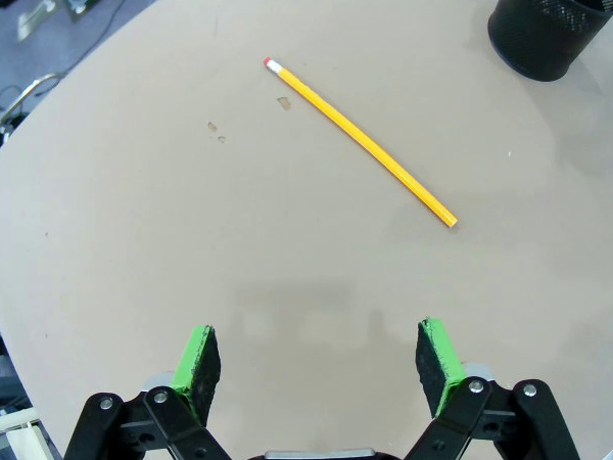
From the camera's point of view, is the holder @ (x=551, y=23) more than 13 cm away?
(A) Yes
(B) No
(A)
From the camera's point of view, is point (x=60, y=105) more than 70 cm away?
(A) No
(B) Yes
(A)
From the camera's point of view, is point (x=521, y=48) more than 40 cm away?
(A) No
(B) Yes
(A)
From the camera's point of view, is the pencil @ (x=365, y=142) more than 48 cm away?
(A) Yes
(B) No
(B)
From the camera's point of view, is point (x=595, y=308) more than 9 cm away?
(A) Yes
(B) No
(A)
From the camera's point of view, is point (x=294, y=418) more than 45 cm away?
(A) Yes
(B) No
(B)
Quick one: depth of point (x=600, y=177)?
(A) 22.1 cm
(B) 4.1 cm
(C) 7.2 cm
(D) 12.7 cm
(A)
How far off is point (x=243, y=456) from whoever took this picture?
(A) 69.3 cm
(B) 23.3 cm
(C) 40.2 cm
(B)
